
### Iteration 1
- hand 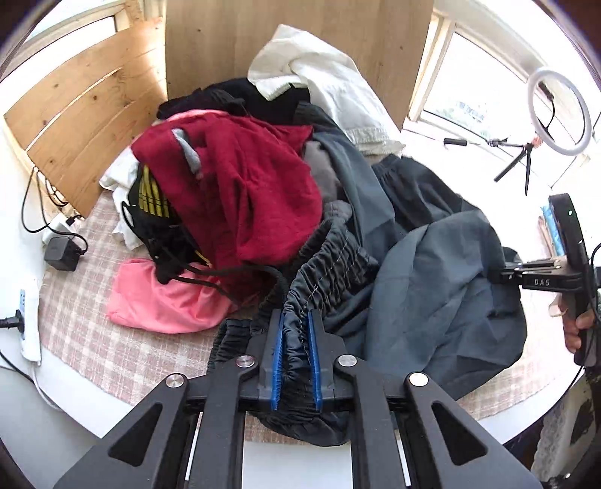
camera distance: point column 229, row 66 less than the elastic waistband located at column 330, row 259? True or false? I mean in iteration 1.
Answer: false
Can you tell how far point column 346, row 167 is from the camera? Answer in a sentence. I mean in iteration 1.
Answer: I'd say 8.4 inches.

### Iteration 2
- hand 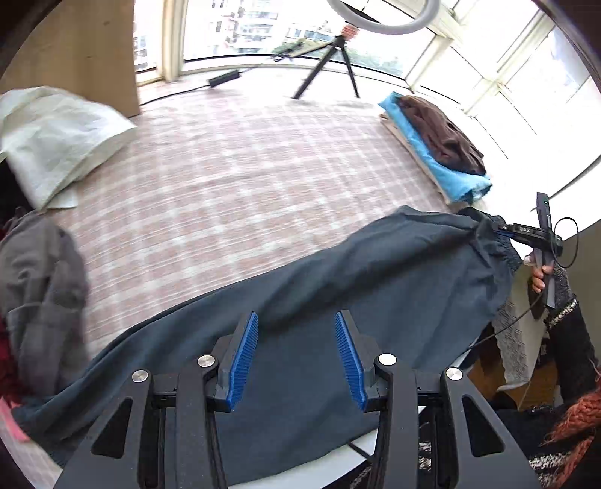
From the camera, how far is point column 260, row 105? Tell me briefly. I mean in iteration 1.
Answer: Maybe 11.7 inches.
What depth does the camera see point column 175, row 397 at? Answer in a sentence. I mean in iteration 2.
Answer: Point column 175, row 397 sits about 2.4 inches away.
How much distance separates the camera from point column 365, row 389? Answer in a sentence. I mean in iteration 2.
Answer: Its depth is about 2.6 inches.
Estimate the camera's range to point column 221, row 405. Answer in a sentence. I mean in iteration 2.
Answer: Point column 221, row 405 sits about 2.4 inches away.
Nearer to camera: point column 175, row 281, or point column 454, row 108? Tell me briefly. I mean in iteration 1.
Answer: Closer: point column 175, row 281
